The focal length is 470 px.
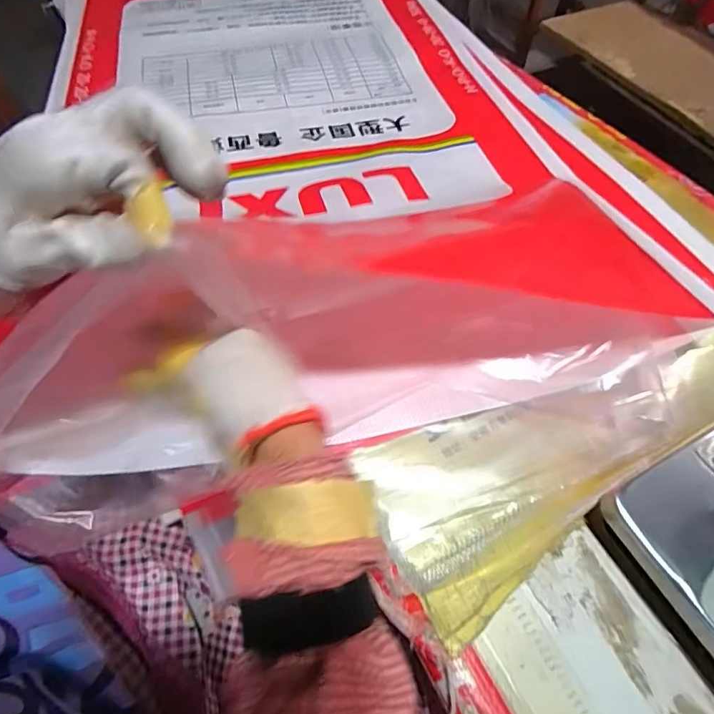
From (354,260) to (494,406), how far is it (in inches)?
6.20

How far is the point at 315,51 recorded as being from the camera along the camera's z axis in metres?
0.64

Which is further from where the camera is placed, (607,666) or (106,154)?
(607,666)

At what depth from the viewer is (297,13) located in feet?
2.28

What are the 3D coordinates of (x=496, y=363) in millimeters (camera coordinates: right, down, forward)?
(110, 3, 375)

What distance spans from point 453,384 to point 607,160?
37.1cm

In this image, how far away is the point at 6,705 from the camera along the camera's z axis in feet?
0.61

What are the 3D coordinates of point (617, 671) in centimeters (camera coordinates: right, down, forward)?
(16.1, 19.3, 31.1)

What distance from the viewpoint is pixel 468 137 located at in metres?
0.53

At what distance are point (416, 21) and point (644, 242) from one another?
53.0 centimetres

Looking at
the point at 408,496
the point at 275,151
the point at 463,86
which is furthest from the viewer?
the point at 463,86

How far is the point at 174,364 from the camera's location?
266 mm

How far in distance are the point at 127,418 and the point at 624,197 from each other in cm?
53.0

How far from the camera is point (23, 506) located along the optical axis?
0.888 feet

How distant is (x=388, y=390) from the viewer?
14.45 inches

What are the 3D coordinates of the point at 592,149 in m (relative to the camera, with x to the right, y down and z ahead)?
(0.281, -0.250, 0.549)

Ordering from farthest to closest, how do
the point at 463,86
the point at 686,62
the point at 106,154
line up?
the point at 686,62
the point at 463,86
the point at 106,154

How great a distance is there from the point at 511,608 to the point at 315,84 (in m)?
0.62

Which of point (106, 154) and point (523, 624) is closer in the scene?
point (106, 154)

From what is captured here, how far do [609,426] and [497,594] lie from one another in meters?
0.14

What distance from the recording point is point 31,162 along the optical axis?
0.574 ft

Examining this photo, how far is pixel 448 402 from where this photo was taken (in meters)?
0.37

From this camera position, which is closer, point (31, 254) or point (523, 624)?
point (31, 254)
